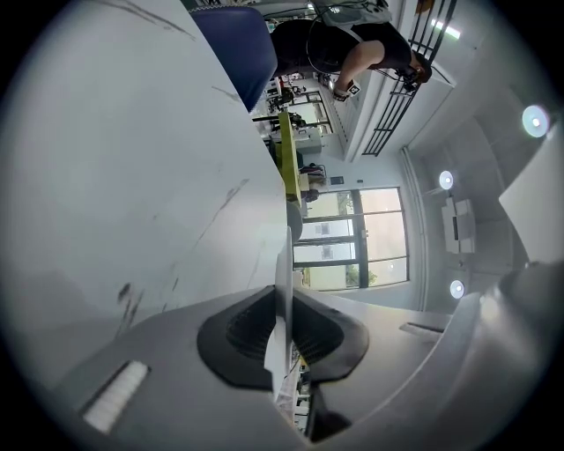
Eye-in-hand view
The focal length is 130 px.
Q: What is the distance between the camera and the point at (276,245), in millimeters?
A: 333 mm
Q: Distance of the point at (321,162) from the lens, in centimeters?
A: 414.1 cm
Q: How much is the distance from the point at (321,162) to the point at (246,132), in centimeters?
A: 457.0 cm
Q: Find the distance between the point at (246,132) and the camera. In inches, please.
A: 7.9 in
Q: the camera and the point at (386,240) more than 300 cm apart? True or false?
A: true
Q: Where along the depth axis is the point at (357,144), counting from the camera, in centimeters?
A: 315.3 cm
